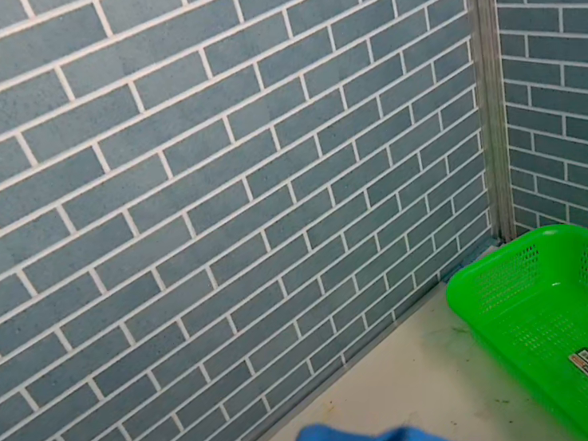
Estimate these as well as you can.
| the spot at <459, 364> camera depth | 0.85 meters. |
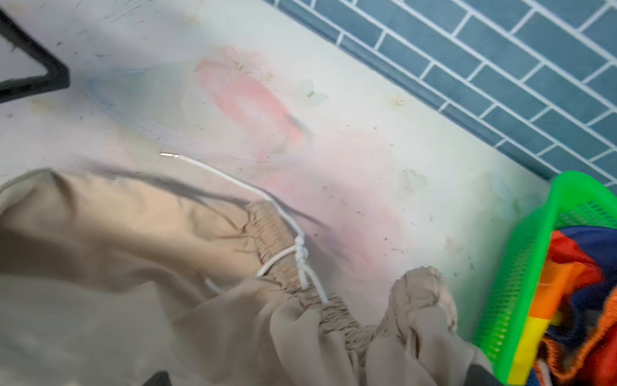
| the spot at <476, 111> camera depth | 0.53 meters. |
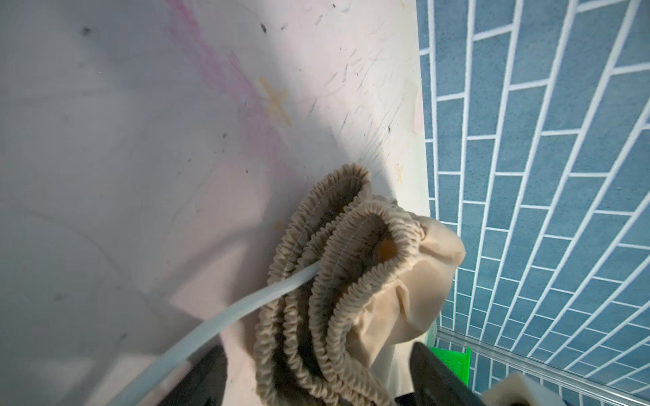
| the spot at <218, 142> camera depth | 0.09 meters. |
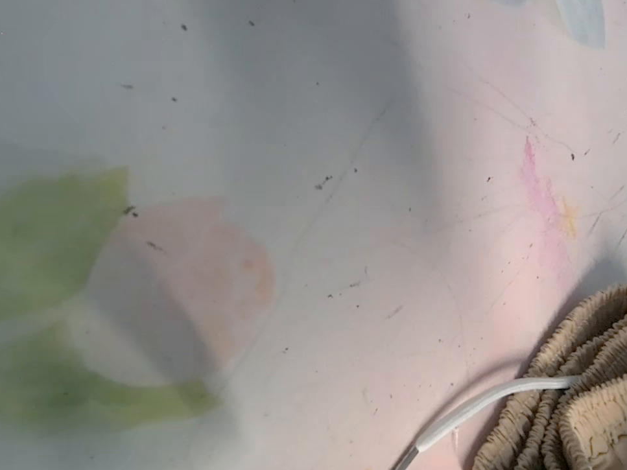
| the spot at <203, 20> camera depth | 0.12 meters. |
